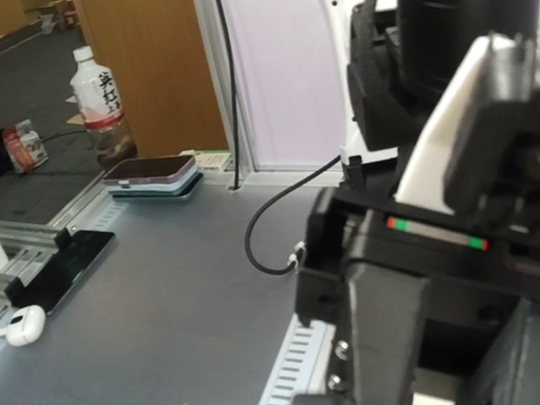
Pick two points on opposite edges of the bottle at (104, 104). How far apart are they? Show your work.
Actual size ≈ 7.4 cm
Edges: (80, 113), (121, 99)
Apparent size = √((121 - 80)² + (113 - 99)²) = 43 px
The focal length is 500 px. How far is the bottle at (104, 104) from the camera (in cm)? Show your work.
Distance from the camera = focal length × actual size / apparent size = 500 × 7.4 / 43 = 86.0 cm
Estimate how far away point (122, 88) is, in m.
1.52
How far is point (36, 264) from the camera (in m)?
0.65
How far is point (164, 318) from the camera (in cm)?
53.7
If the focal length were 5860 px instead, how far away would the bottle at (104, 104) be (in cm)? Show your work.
Distance from the camera = focal length × actual size / apparent size = 5860 × 7.4 / 43 = 1008.5 cm
